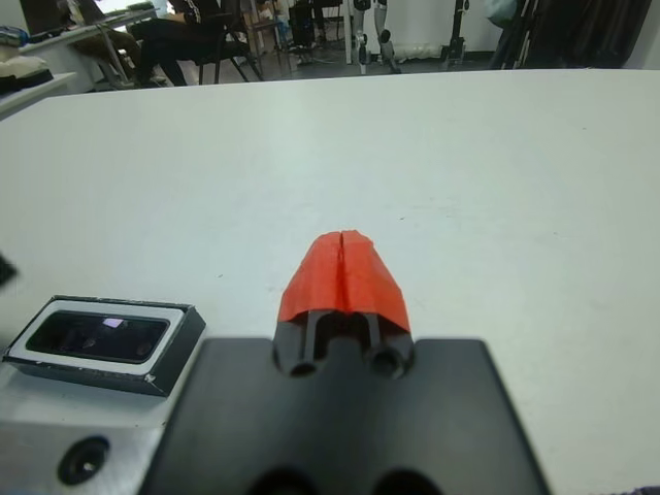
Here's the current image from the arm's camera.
### Find the depth of the seated person seen at <176, 32>. Use cm. No need to be exact. Say it as you would aloud.
two hundred forty-two centimetres

### Find the depth of the spot at pixel <520, 37>. Use cm. No need to be exact. Say it as you would aloud.
two hundred forty centimetres

### Find the depth of the spot at pixel <299, 62>. Use cm. No need to be exact. Say it as you would aloud.
three hundred forty-one centimetres

### Find the depth of the spot at pixel <392, 154>. Use cm. No need to be exact. Say it as you would aloud.
thirty-four centimetres

### Find the depth of the spot at pixel <381, 69>. Use cm. No need to be exact. Say it as you would aloud.
two hundred eighty-eight centimetres

### Find the depth of the spot at pixel <230, 264>. Use cm. No need to be exact. Say it as you would aloud.
twenty-four centimetres

### Checking: how far is the spot at pixel <174, 389> from my camera right now? Use cm. No need to be exact. Say it as you would aloud.
seventeen centimetres

### Compute the norm of the vector from the spot at pixel <174, 389> to the seated person seen at <176, 32>. Use cm. No need to be exact. Say it as you would aloud.
three hundred twenty centimetres

